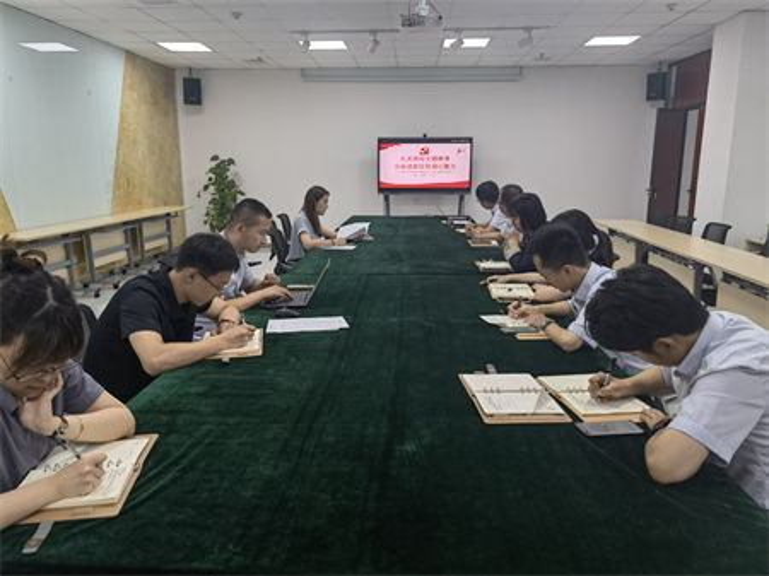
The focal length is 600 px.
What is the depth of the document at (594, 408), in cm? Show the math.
Edge pixels: (537, 378), (647, 406)
Physical size ≈ 31.8 cm
Size in the image = √((647 − 537)² + (406 − 378)²) = 114 px
Distance = focal length × physical size / size in the image = 600 × 31.8 / 114 = 167.4 cm
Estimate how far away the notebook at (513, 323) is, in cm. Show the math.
Edge pixels: (479, 316), (540, 332)
Physical size ≈ 25.9 cm
Size in the image = √((540 − 479)² + (332 − 316)²) = 63 px
Distance = focal length × physical size / size in the image = 600 × 25.9 / 63 = 246.7 cm
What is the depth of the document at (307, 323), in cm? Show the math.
Edge pixels: (266, 326), (347, 322)
Physical size ≈ 33.2 cm
Size in the image = √((347 − 266)² + (326 − 322)²) = 81 px
Distance = focal length × physical size / size in the image = 600 × 33.2 / 81 = 245.9 cm
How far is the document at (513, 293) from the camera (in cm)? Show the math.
Edge pixels: (488, 292), (534, 292)
Physical size ≈ 23.2 cm
Size in the image = 534 − 488 = 46 px
Distance = focal length × physical size / size in the image = 600 × 23.2 / 46 = 302.6 cm
